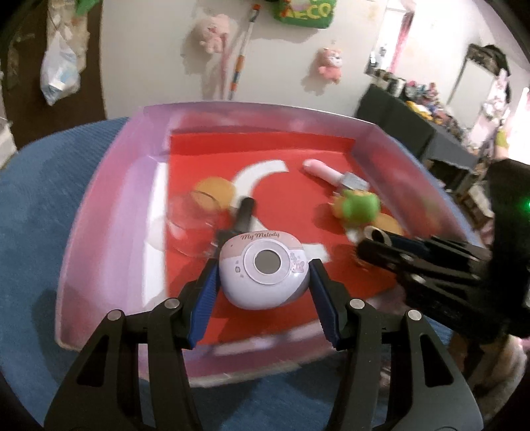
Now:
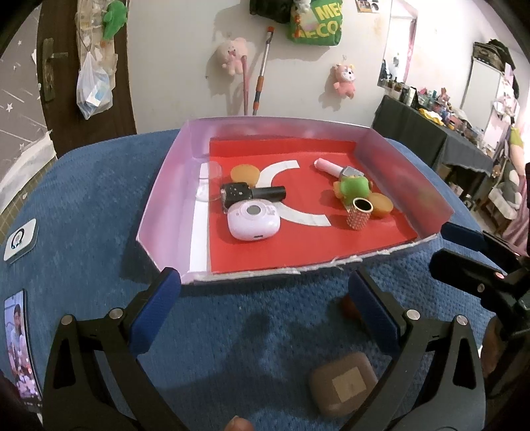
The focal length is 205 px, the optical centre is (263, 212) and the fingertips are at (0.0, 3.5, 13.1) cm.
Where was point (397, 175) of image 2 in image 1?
[402, 182]
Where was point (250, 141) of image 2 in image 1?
[224, 134]
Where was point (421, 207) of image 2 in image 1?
[428, 223]
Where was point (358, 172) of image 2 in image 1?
[360, 181]
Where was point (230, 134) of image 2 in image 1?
[198, 124]
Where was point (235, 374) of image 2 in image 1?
out of view
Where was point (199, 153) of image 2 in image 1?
[157, 150]
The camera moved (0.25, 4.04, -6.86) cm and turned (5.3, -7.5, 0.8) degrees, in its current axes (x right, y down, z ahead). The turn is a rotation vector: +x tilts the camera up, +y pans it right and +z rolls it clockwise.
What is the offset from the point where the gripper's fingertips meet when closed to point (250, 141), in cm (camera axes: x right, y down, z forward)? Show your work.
Match in image 1: (224, 134)
Lens distortion: small
With the camera's turn undone = (224, 134) rotated by (-5.3, 7.5, -0.8) degrees = (251, 156)
Shift in y = 156 - 141 = 15 px
Pixels from centre = 156 - 212 = -56 px
Depth = (focal length · move down - pixels from centre · move ahead) / shift = (205 · 4.04 - (-56) · (-6.86)) / 15 = (828.2 - 384.16) / 15 = 444.04 / 15 = 29.6 cm
Right of the camera ≈ -1.8 cm
Down from the camera ≈ -10.6 cm
Offset = (right, down, depth) - fingertips = (-1.8, -10.6, 29.6) - (0.0, 3.5, 13.1) = (-1.8, -14.1, 16.5) cm
Between the fingers? no
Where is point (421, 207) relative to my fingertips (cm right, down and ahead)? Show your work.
Match in image 1: (428, 223)
Lens distortion: too large to triangulate
Depth by eye ≈ 21.8 cm
Right of the camera ≈ 21.5 cm
Down from the camera ≈ -0.6 cm
Offset = (right, down, depth) - fingertips = (21.5, -0.6, 21.8) - (0.0, 3.5, 13.1) = (21.5, -4.1, 8.7) cm
Between the fingers? no
